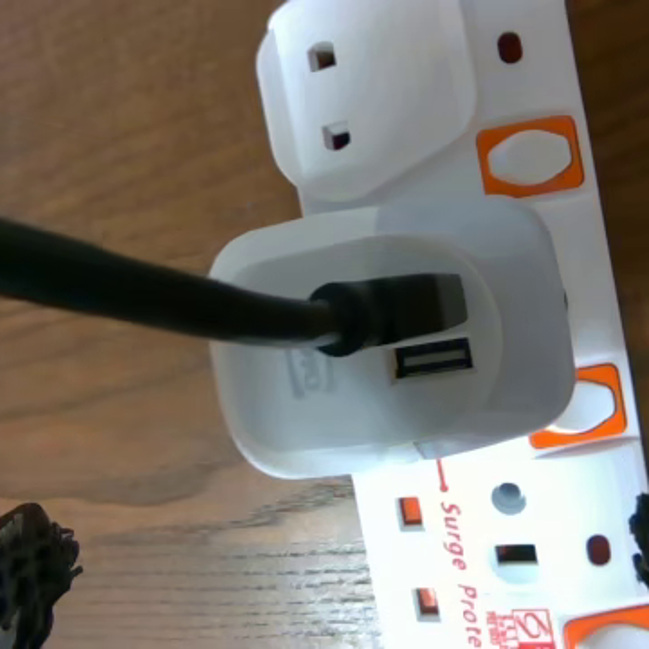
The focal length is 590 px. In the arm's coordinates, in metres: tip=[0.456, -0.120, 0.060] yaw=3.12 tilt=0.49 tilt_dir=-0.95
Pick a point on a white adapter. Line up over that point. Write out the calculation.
White adapter: at (435, 395)
Spot straight below the gripper: (385, 464)
Error right in the picture ≈ 0.016 m
Error up in the picture ≈ 0.022 m
Picture right, in the arm's axes = (cos(yaw), sin(yaw)) = (cos(3.12), sin(3.12)) = (-1.000, 0.022)
Picture up, in the arm's axes = (-sin(yaw), cos(yaw)) = (-0.022, -1.000)
Move = error right × picture right + error up × picture up = 0.016 × (-1.000, 0.022) + 0.022 × (-0.022, -1.000) = (-0.016, -0.022) m
Goal = tip + move = (0.456, -0.120) + (-0.016, -0.022) = (0.440, -0.142) m
Length of the move = √((-0.016)² + (-0.022)²) = 0.027 m
Lined up before moving (within 0.02 m)? 0.027 ≥ 0.02, so no
